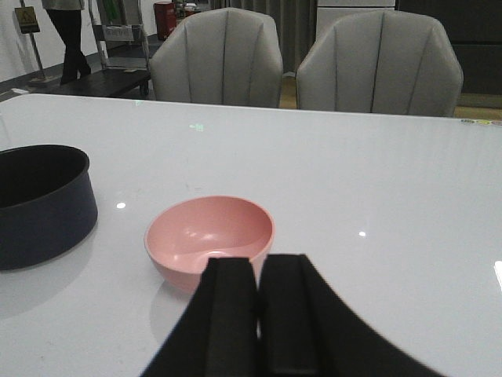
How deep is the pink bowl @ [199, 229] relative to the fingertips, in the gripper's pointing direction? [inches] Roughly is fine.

12 inches

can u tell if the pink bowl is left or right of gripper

left

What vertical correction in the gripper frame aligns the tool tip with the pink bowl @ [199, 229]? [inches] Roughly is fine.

down 6 inches

